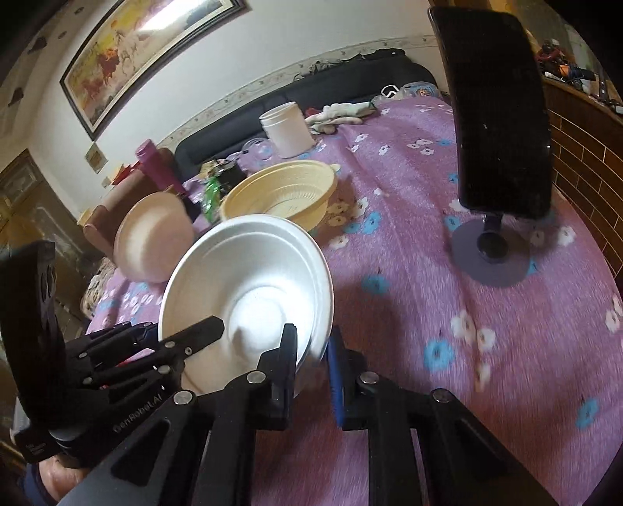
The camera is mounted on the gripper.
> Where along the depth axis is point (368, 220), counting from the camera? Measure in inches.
Approx. 9.6 inches.
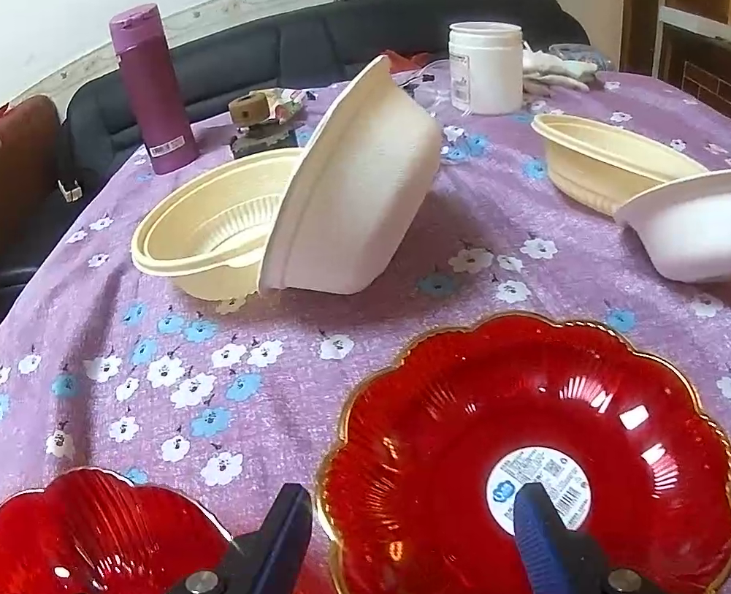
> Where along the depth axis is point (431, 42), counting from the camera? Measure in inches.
Approx. 51.1 inches.
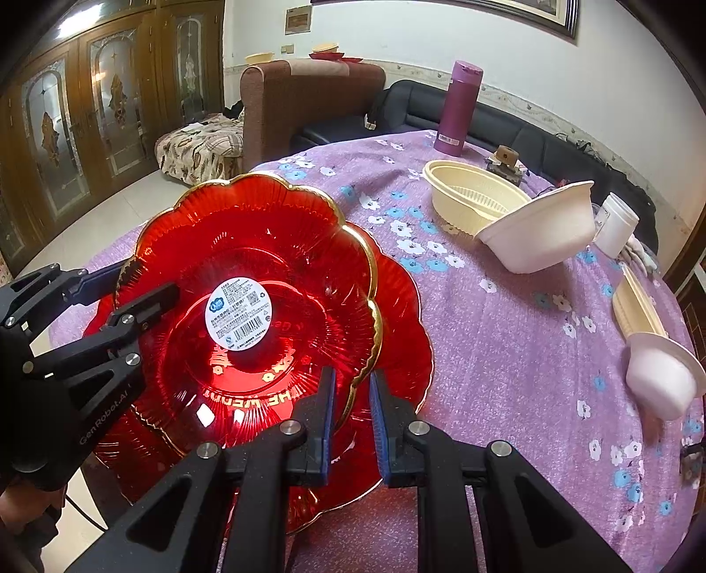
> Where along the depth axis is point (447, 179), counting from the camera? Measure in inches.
Approx. 11.8 inches.
